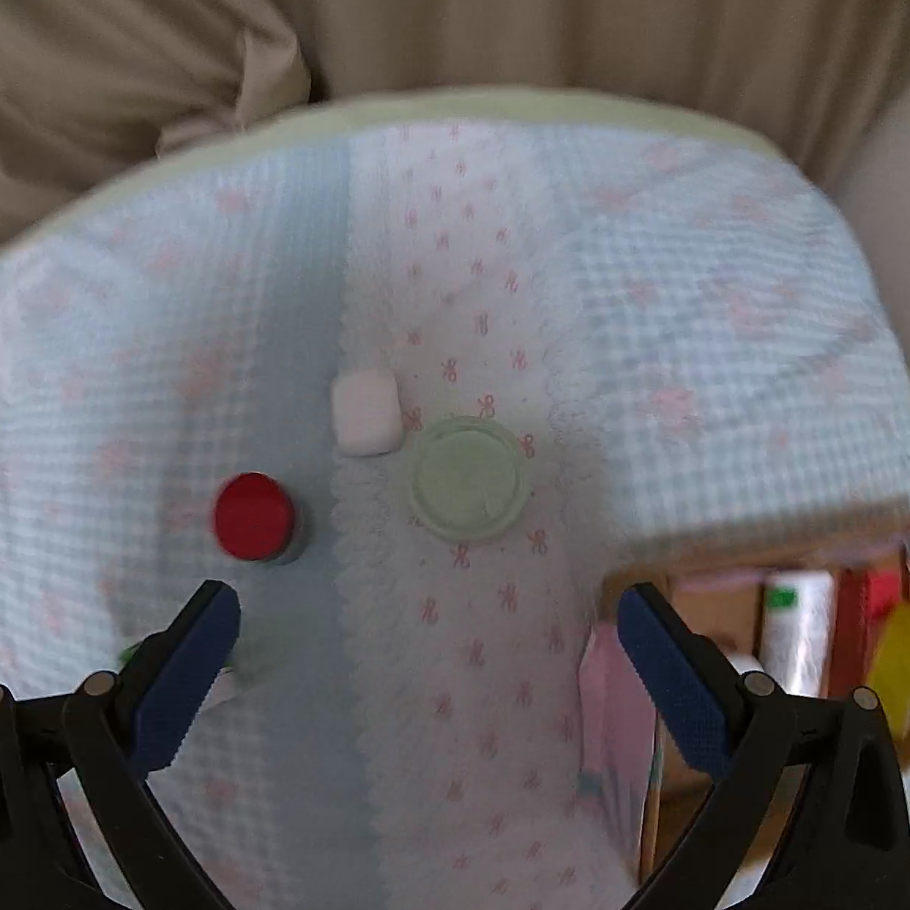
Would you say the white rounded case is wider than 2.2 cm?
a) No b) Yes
b
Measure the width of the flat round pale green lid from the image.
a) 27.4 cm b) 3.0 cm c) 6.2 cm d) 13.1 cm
c
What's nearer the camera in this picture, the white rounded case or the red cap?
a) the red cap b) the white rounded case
a
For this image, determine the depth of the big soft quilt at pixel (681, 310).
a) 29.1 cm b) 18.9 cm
a
